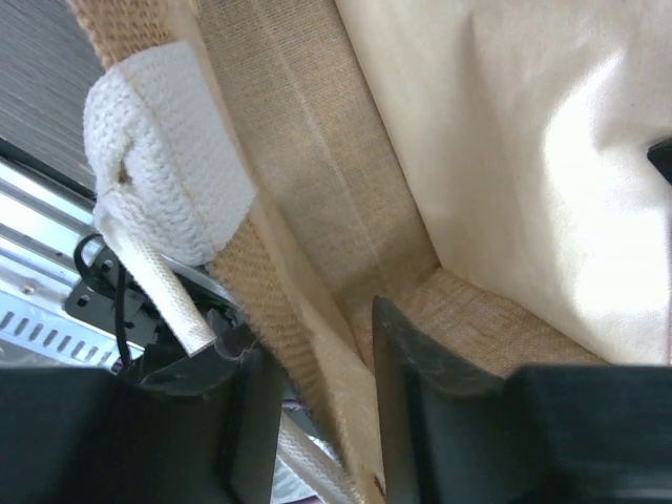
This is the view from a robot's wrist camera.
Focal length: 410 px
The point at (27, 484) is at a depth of 3 centimeters.
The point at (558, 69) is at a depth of 20 centimeters.
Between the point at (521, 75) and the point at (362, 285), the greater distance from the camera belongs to the point at (362, 285).
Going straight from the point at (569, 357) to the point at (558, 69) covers 17 centimeters.
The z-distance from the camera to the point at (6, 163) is 29 centimeters.
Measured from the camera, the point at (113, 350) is 35 centimeters away.
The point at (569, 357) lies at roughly 25 centimeters from the camera.
